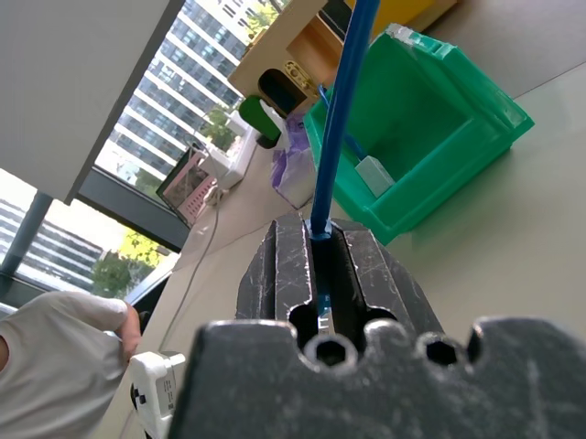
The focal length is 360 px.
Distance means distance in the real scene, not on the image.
the point at (348, 60) distance from the point at (379, 27)	0.383 metres
closest between the point at (348, 60) and the point at (97, 31)	the point at (348, 60)
depth reading for the point at (88, 84)	0.777 metres
closer to viewer the point at (64, 140) vs the point at (467, 279)	the point at (467, 279)
closest to lens, the point at (349, 37) or the point at (379, 27)	the point at (349, 37)
the point at (97, 31) ↔ the point at (349, 37) distance	0.807 metres
